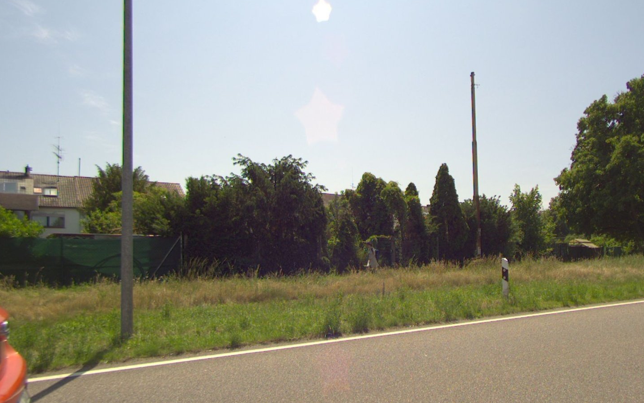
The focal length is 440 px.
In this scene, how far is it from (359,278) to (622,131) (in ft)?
108

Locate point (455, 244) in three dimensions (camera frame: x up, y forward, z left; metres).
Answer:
(-2.16, 22.54, -6.94)

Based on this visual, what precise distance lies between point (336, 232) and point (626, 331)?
45.1 ft

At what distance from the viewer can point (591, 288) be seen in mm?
10597

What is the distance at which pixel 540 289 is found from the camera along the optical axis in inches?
429

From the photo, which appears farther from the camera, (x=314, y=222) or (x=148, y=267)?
(x=314, y=222)

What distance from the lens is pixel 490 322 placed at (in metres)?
7.21

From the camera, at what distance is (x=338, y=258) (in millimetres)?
19515

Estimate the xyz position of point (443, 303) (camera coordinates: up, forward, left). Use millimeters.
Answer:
(-1861, 8139, -2314)

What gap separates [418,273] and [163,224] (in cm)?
935

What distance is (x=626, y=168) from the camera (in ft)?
110

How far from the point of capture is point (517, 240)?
2848cm

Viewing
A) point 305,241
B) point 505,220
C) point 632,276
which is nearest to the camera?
point 632,276

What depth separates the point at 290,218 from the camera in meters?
18.3

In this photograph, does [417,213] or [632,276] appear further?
[417,213]

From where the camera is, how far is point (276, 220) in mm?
18639

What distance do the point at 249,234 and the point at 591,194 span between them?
3118cm

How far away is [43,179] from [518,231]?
46.8 metres

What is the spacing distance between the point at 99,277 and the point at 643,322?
833 cm

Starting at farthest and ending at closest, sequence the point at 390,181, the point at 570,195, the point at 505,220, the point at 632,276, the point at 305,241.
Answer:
the point at 570,195 → the point at 505,220 → the point at 390,181 → the point at 305,241 → the point at 632,276

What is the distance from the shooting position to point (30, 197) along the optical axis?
1689 inches

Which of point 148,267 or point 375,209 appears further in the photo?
point 375,209

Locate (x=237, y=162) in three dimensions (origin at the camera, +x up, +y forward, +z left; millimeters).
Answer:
(1486, 18051, 3382)
